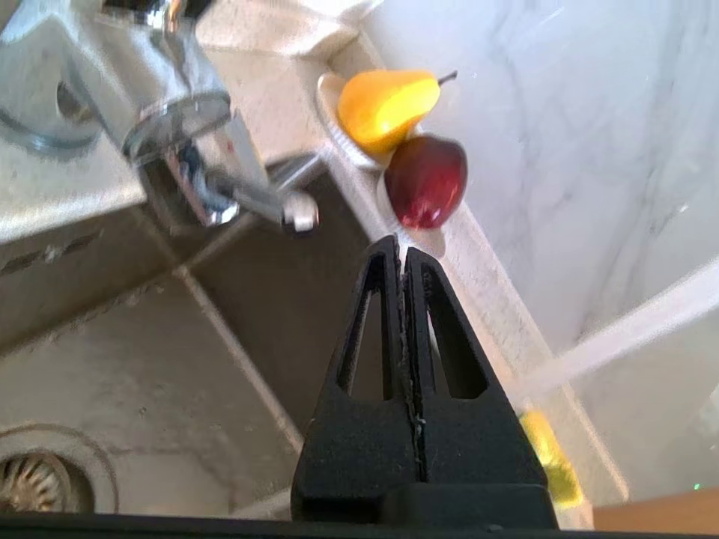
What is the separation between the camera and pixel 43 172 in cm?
18.7

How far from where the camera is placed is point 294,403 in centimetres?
53.0

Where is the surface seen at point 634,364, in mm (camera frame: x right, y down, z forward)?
(300, 104, 531)

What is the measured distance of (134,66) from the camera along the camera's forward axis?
18.6 cm

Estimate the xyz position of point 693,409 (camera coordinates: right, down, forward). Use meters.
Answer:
(0.362, 0.151, 0.526)

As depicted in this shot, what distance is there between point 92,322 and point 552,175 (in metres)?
0.46

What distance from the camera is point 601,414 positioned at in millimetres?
562

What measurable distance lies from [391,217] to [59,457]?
0.33m

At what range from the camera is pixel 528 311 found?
1.800 ft

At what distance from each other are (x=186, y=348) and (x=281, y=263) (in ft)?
0.43

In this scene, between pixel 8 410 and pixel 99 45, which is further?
pixel 8 410

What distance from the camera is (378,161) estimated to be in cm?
45.1

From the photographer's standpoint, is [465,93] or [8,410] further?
[465,93]

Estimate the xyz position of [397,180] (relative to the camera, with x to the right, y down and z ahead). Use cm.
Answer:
(3.4, -8.0, 44.1)

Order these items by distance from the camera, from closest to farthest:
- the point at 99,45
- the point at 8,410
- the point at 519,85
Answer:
the point at 99,45, the point at 8,410, the point at 519,85

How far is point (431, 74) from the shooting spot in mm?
461

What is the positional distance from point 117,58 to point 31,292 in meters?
0.15

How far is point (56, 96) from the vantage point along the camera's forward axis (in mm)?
194

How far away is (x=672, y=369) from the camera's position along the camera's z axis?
519mm

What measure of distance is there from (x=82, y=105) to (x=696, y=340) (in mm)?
568

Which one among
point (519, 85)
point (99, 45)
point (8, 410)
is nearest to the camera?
point (99, 45)

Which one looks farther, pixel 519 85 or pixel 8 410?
pixel 519 85

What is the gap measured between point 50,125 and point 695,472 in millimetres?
678
